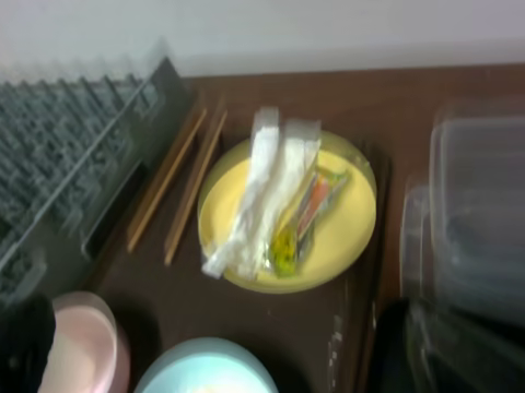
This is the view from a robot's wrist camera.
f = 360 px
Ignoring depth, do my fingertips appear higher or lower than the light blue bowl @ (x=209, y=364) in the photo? In the photo, the fingertips appear higher than the light blue bowl @ (x=209, y=364).
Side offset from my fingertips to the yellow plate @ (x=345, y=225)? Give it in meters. About 0.119 meters right.
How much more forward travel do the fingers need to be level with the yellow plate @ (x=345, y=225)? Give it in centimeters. I'd say 24.0 centimeters.
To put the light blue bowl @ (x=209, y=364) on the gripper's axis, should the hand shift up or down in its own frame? Shift down.
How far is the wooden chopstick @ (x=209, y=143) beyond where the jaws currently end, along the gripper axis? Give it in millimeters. 419 millimeters forward.
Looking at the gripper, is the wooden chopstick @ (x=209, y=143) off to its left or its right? Left!
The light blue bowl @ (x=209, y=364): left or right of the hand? I'd say left.
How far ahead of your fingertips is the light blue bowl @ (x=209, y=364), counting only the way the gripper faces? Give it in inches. Approximately 4.8 inches.
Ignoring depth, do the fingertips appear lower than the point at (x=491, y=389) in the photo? No.
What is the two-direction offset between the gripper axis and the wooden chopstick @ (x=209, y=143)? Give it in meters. Shift 0.024 meters left and 0.072 meters down.
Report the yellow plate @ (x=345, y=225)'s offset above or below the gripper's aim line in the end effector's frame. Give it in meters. It's 0.104 meters down.
